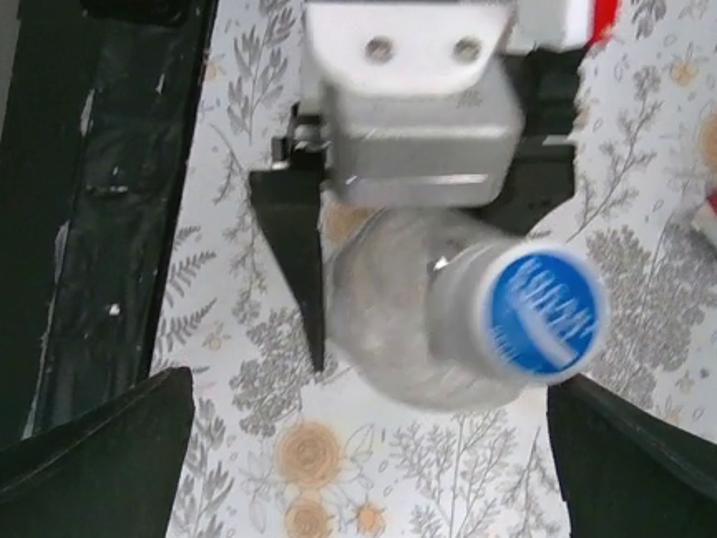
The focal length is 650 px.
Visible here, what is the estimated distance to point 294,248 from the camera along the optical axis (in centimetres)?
22.7

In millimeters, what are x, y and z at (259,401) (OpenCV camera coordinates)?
(-62, 83, 406)

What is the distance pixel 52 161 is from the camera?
430 mm

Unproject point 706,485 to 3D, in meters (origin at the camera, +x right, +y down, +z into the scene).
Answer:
(0.044, 0.027, 0.079)

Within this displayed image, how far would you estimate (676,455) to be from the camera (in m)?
0.090

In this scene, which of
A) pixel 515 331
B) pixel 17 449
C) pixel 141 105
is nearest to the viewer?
pixel 17 449

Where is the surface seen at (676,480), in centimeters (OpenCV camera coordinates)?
(4.2, 2.8, 8.3)

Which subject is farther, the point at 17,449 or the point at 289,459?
the point at 289,459

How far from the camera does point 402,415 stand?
400mm

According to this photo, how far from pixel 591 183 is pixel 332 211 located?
162mm

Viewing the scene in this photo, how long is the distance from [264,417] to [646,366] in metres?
0.238

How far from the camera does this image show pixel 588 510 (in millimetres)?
117

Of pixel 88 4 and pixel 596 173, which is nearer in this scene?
pixel 596 173

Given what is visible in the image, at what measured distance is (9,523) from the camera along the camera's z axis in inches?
2.94

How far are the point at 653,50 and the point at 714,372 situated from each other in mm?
204

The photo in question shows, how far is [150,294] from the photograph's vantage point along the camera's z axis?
420mm

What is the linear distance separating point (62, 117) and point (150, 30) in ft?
0.264

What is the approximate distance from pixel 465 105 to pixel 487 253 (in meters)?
0.035

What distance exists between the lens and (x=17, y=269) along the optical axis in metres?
0.424

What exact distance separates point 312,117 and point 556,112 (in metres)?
0.075

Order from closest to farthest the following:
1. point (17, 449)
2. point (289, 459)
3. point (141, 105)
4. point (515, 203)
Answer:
point (17, 449), point (515, 203), point (289, 459), point (141, 105)

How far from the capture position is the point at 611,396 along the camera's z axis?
120mm

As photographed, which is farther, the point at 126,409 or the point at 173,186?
the point at 173,186
